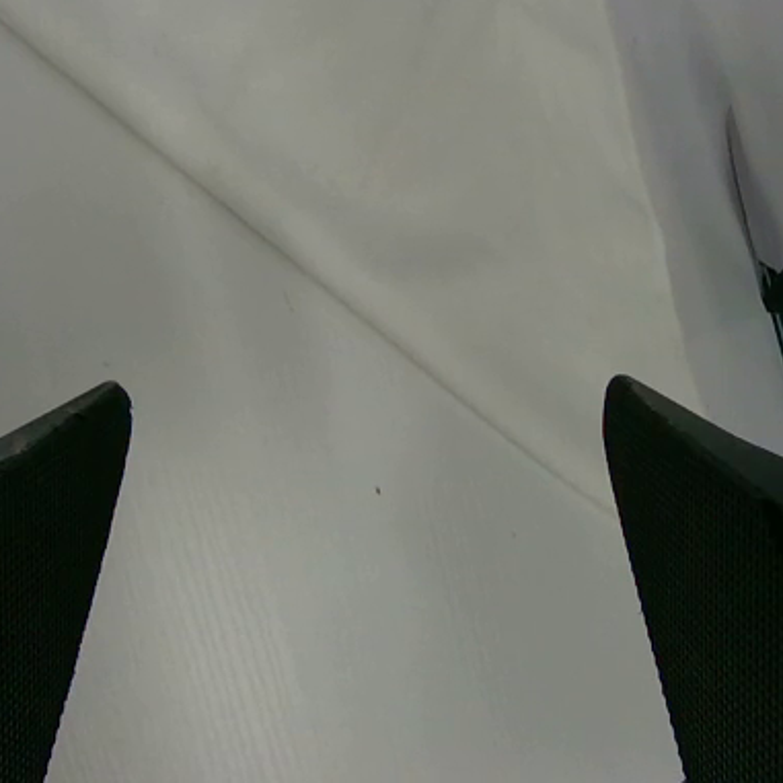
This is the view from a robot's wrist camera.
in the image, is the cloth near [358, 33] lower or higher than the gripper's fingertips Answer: higher
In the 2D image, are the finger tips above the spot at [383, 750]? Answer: yes
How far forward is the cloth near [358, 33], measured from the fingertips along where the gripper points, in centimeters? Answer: 28.4
